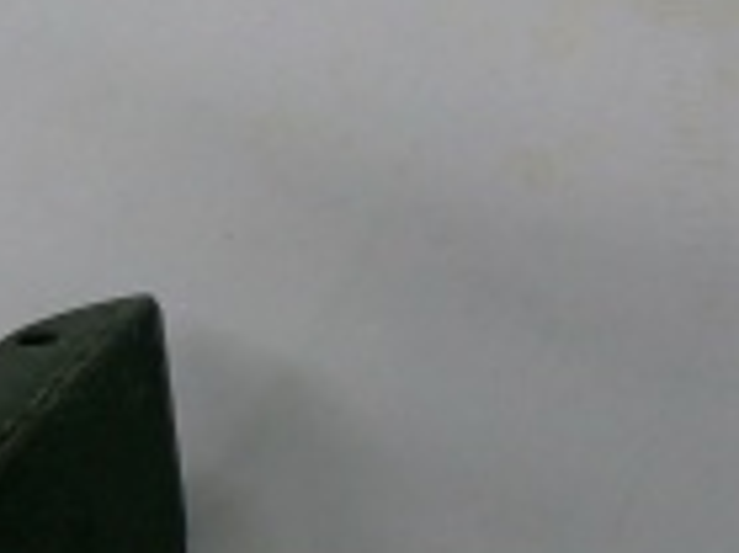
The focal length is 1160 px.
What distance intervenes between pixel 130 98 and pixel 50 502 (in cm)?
6.7

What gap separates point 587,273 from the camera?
113 mm

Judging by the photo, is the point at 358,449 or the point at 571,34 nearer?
the point at 358,449

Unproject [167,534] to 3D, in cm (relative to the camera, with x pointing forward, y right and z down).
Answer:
(10.3, -1.7, 2.2)

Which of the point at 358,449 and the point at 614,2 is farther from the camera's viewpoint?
the point at 614,2

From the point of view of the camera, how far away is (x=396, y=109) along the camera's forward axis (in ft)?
0.41

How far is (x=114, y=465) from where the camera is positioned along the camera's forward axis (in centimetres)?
8.0

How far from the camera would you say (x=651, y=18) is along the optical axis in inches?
5.03

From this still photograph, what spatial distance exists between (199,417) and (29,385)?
0.121 feet

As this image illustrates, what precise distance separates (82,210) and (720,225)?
0.214 ft

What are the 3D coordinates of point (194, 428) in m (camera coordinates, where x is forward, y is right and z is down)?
(0.111, -0.016, 0.014)

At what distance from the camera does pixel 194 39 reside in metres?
0.13

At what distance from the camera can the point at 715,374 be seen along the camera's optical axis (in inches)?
4.19

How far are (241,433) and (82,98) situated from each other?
0.04 metres

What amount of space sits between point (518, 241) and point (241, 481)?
35mm

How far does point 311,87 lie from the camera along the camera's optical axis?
5.06 inches

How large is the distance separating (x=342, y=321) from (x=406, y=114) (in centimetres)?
2.5

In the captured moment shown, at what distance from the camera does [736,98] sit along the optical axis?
0.12m

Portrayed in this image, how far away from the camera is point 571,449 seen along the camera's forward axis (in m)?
0.10

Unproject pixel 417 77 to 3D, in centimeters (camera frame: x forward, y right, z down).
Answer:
(12.7, 0.6, -2.2)
